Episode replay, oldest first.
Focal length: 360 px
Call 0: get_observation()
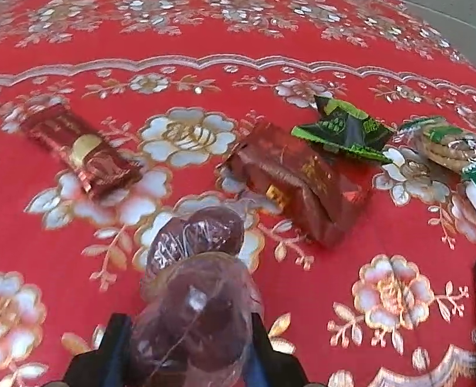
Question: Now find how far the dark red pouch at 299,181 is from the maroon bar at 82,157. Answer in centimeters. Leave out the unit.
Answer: 11.4

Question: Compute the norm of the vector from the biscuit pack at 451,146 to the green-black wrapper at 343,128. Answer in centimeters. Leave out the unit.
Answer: 8.7

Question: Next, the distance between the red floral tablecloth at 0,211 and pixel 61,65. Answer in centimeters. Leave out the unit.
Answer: 15.2

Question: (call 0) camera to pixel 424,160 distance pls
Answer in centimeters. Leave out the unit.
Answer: 24.8

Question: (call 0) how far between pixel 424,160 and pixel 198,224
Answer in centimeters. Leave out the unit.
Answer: 20.2

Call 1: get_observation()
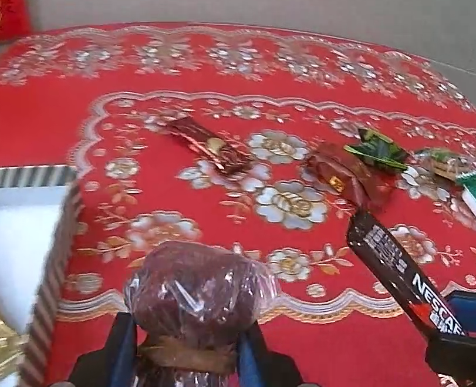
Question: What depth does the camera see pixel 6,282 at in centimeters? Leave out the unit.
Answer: 19.0

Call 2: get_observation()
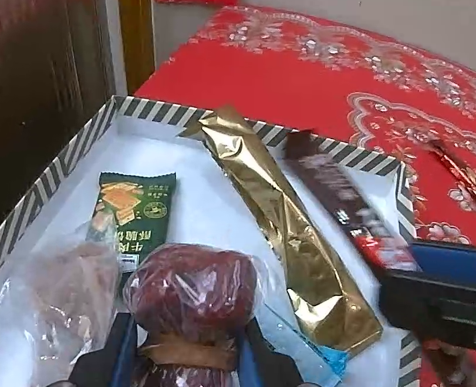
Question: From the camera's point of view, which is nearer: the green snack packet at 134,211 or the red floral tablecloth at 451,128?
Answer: green snack packet

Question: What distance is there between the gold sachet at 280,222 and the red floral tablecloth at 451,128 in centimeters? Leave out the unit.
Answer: 32.3

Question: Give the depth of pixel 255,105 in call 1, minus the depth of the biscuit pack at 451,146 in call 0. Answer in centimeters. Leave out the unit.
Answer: 17.4

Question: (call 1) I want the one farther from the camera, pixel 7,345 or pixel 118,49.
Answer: pixel 118,49

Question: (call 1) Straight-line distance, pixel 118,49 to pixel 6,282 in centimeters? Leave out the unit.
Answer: 40.9

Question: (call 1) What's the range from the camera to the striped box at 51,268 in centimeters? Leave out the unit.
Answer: 17.6

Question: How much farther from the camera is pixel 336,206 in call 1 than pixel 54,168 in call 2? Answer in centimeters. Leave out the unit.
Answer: 8.6

